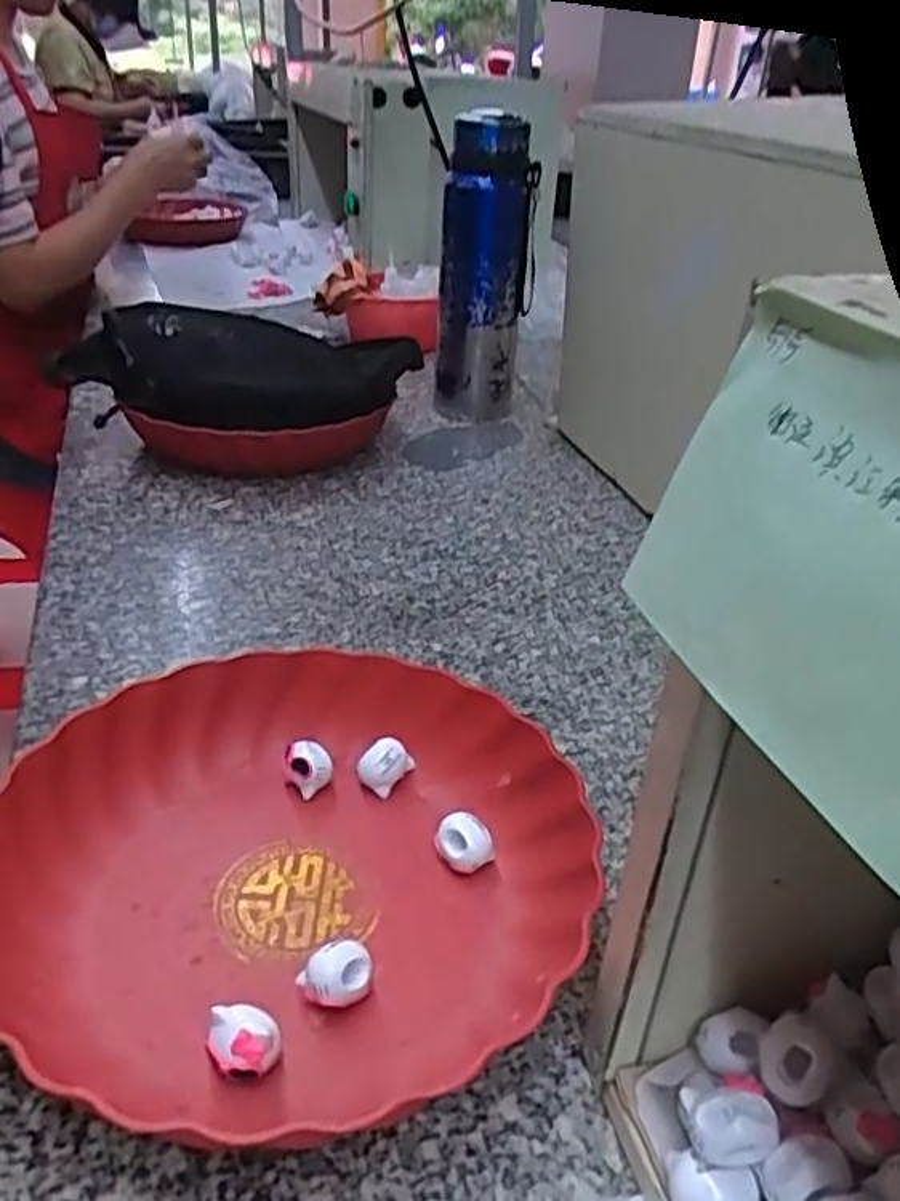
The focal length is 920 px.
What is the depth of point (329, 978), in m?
0.34
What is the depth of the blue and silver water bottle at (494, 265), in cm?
87.8
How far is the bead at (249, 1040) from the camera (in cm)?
32.6
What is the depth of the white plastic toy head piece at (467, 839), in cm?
40.9
